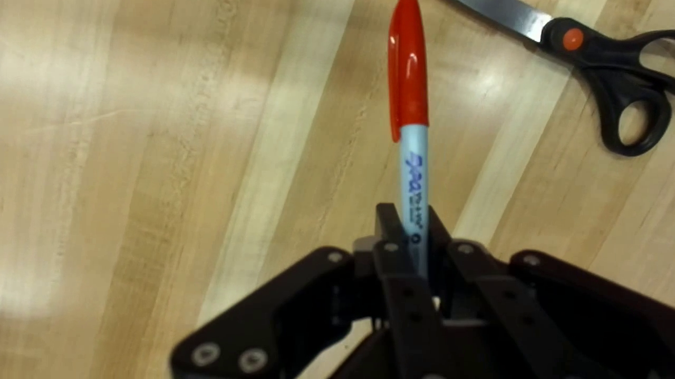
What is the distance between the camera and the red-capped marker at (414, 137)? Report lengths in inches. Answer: In this image, the depth of the red-capped marker at (414, 137) is roughly 5.5 inches.
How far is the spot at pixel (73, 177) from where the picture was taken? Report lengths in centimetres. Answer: The distance from the camera to the spot at pixel (73, 177) is 20.3 centimetres.
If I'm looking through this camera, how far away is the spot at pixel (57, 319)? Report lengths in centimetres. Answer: From where the picture was taken, the spot at pixel (57, 319) is about 22.3 centimetres away.
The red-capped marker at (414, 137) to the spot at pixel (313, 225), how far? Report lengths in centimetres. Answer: The real-world distance between the red-capped marker at (414, 137) and the spot at pixel (313, 225) is approximately 10.4 centimetres.
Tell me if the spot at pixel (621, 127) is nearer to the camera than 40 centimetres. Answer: yes
